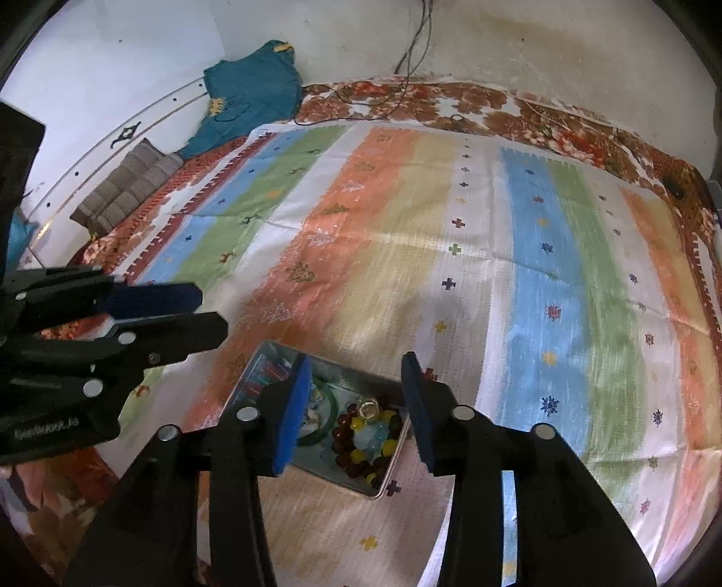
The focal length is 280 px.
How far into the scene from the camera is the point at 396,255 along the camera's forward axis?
0.357m

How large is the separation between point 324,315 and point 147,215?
0.609 m

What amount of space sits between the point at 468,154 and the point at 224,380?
591 mm

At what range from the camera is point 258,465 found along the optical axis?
6.1cm

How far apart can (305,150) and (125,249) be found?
48.8 centimetres

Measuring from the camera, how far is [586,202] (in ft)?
1.286

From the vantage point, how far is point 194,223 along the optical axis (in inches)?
18.61

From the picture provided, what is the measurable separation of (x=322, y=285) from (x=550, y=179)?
506 millimetres

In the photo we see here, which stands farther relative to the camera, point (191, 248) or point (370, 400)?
point (191, 248)

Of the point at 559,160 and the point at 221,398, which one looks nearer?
the point at 221,398

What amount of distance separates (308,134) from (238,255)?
0.439 metres

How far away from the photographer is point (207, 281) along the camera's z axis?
14.57 inches

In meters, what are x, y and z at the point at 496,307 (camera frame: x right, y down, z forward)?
(0.156, 0.014, 0.291)

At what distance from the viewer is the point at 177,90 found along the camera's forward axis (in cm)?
69.6

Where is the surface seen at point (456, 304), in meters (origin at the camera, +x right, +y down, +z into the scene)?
(0.109, 0.010, 0.303)

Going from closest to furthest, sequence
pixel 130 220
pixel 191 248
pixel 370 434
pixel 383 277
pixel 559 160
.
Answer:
pixel 370 434
pixel 383 277
pixel 191 248
pixel 559 160
pixel 130 220

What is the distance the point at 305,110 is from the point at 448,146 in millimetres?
509

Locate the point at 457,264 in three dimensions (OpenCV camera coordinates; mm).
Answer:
(122, -39, 333)

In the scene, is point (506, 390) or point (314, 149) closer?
point (506, 390)

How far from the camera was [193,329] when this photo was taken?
99mm

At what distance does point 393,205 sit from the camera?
0.419 metres

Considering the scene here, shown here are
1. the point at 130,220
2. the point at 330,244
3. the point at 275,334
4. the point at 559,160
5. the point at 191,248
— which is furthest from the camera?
the point at 130,220

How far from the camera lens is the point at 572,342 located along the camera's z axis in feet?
0.832
